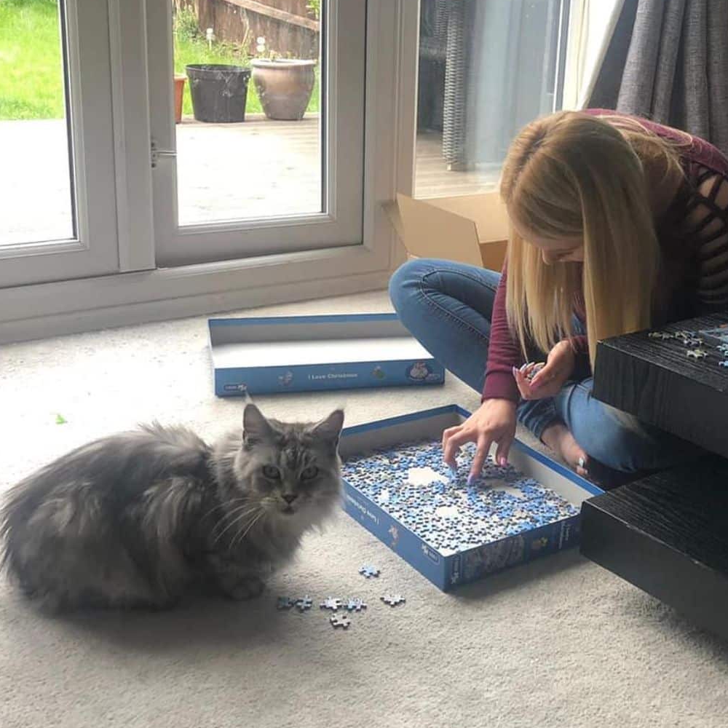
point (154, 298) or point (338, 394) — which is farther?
point (154, 298)

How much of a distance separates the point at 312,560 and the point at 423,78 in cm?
185

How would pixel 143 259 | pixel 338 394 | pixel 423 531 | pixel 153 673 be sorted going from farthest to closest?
pixel 143 259
pixel 338 394
pixel 423 531
pixel 153 673

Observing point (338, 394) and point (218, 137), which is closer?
point (338, 394)

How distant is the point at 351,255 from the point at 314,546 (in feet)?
4.91

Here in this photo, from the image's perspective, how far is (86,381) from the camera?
228cm

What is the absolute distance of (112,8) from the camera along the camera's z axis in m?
2.44

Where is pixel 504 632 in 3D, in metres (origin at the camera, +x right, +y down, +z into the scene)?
(0.20, 0.39, 1.43)

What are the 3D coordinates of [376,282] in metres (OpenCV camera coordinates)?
(0.04, -0.25, 3.06)

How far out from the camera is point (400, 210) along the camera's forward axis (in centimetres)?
280

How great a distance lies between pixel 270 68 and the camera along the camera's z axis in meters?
2.79

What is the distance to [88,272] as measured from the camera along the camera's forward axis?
103 inches

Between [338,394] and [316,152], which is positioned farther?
[316,152]

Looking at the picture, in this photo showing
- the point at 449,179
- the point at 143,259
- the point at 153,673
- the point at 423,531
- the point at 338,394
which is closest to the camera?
the point at 153,673

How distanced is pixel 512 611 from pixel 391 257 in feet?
5.64

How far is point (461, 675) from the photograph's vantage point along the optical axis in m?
1.34

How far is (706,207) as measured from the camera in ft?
5.02

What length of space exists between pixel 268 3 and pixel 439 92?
0.61 m

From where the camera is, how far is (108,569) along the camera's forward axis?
1393mm

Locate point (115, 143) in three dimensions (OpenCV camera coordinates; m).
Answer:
(-0.64, -0.57, 2.55)

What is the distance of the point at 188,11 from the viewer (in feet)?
8.54

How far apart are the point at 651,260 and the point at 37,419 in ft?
4.23

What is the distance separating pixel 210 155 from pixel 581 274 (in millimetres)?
1445
